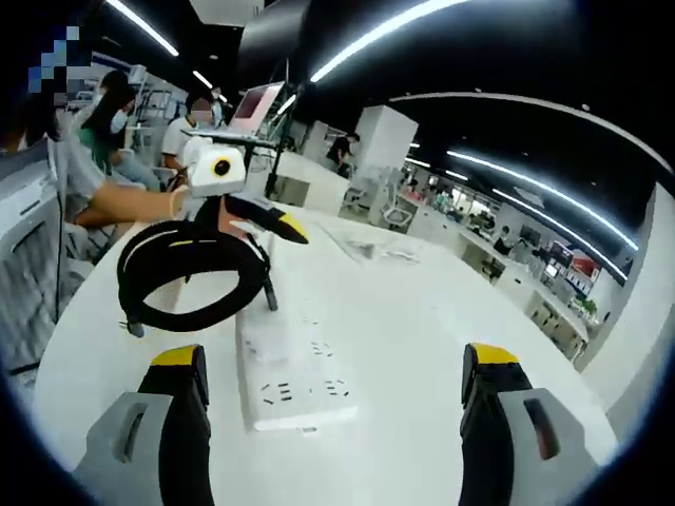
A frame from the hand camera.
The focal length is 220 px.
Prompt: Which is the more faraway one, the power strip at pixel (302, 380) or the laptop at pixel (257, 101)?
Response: laptop

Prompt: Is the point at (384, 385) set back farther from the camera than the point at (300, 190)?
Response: No.

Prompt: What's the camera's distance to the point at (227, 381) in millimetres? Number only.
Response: 161

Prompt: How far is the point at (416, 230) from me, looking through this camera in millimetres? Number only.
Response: 2944

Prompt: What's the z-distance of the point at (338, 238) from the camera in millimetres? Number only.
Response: 589

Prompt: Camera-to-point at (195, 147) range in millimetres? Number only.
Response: 229

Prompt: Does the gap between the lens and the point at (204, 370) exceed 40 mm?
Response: Yes.

